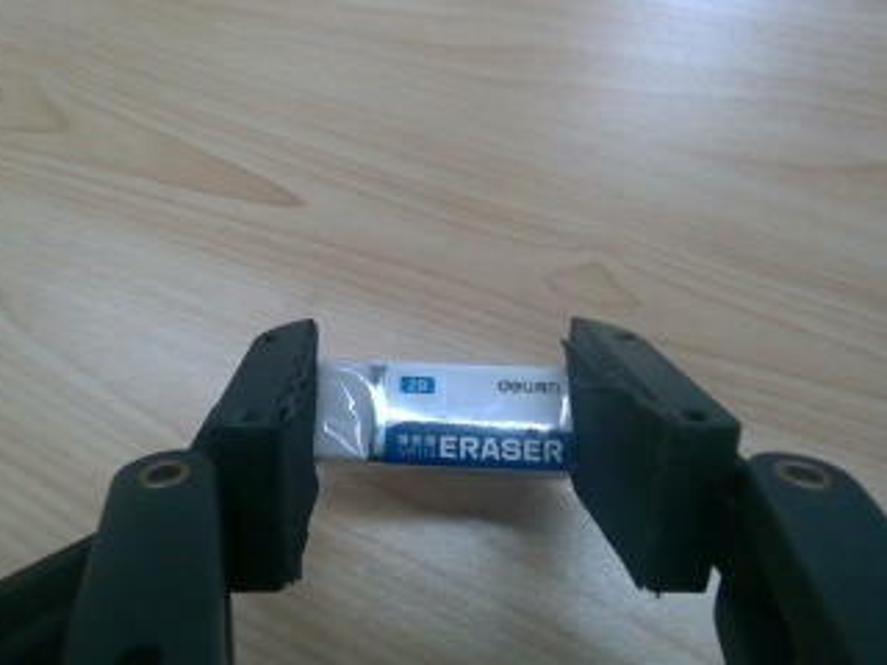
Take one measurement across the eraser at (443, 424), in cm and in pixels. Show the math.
Real size ≈ 1.4 cm
Opposite edges: (441, 467), (446, 365)
Apparent size = √((446 − 441)² + (467 − 365)²) = 102 px
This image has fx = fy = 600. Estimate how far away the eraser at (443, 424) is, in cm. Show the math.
Distance from the camera = focal length × real size ÷ apparent size = 600 × 1.4 ÷ 102 = 8.2 cm
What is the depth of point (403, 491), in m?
0.120
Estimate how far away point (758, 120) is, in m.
0.160
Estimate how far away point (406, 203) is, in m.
0.151
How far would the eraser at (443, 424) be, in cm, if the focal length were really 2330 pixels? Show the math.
Distance from the camera = focal length × real size ÷ apparent size = 2330 × 1.4 ÷ 102 = 32.0 cm
